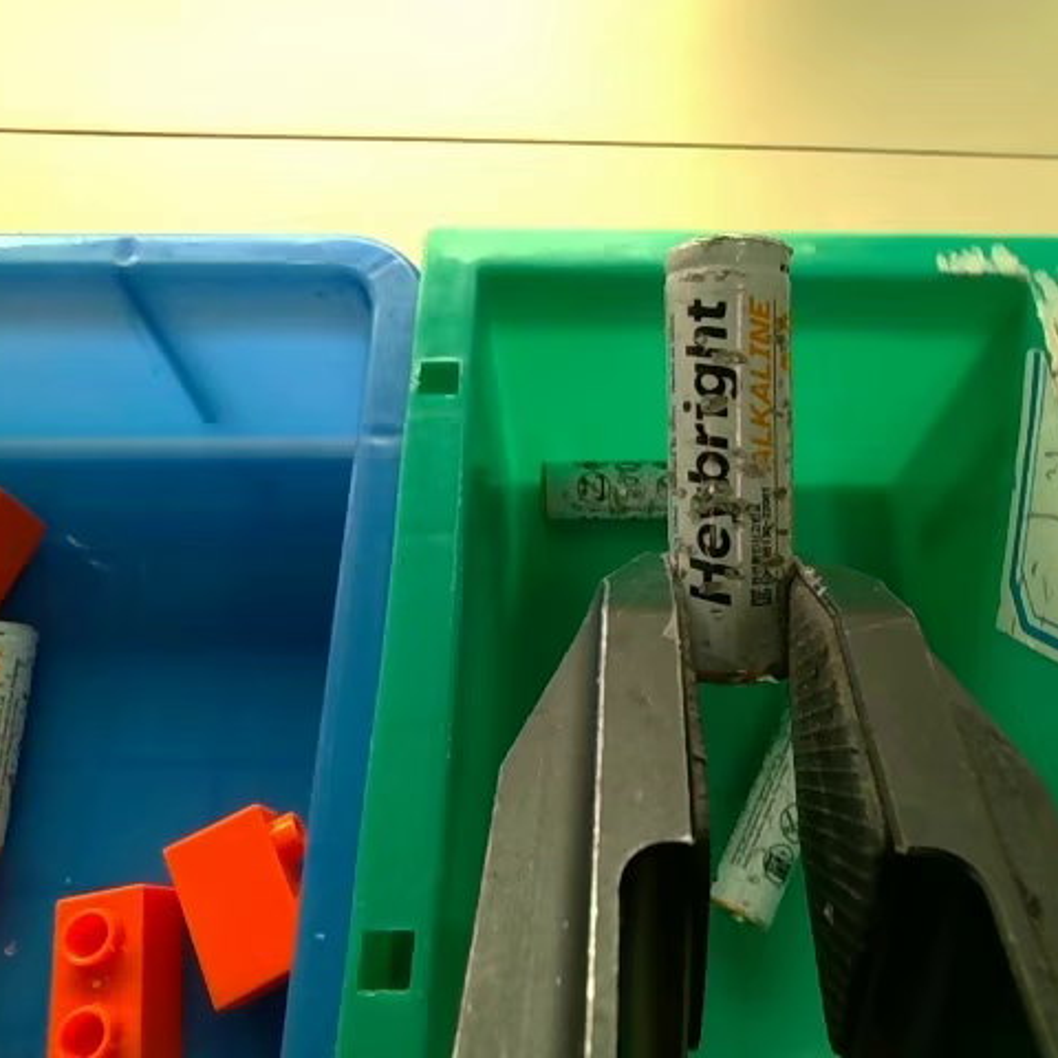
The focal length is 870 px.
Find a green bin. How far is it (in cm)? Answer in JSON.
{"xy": [935, 441], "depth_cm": 19.3}
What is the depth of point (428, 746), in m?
0.119
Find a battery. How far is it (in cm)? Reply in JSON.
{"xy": [730, 488], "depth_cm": 9.4}
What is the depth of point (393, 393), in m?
0.156
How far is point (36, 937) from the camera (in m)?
0.176
